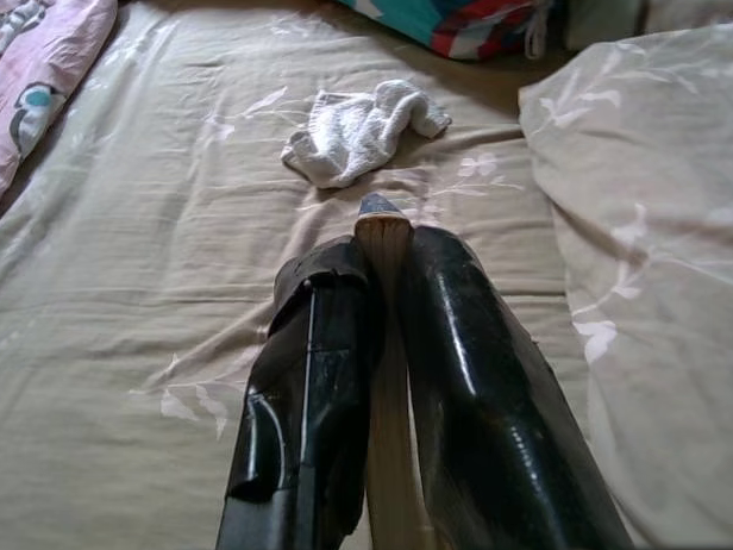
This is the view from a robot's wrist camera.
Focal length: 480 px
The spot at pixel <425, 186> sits 523 millimetres from the camera.
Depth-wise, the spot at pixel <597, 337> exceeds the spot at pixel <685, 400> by 76 millimetres.
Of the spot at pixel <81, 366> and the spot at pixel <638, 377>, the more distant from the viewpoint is the spot at pixel <81, 366>.
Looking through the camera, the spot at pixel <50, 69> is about 689 millimetres away.
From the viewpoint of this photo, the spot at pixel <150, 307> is 467 millimetres away.
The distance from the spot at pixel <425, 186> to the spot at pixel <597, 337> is 259 millimetres.
